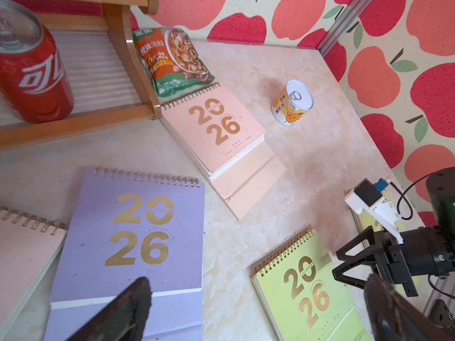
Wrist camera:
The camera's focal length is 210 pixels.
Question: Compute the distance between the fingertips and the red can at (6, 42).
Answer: It's 268 mm.

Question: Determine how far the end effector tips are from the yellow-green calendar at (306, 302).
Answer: Looks like 290 mm.

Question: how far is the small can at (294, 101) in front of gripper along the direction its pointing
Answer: Something like 386 mm.

